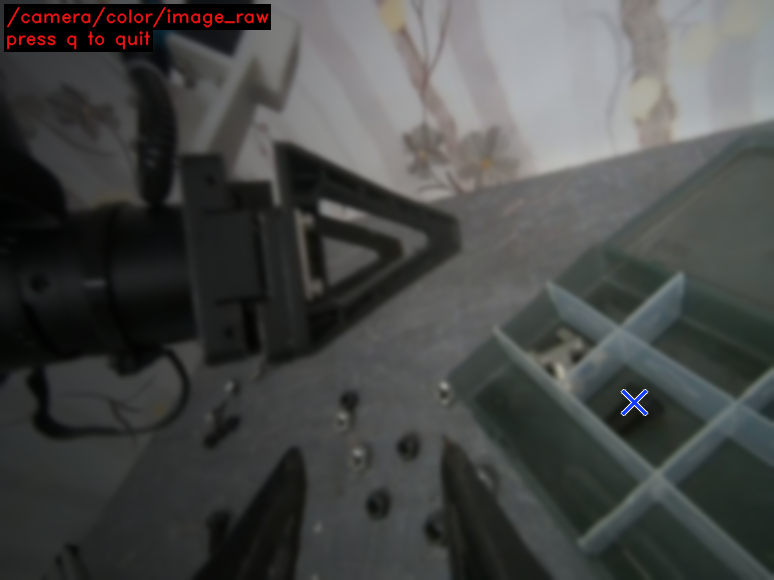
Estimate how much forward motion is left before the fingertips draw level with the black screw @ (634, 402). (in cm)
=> 11.9 cm
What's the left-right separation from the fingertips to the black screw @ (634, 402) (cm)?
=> 20.2 cm to the right
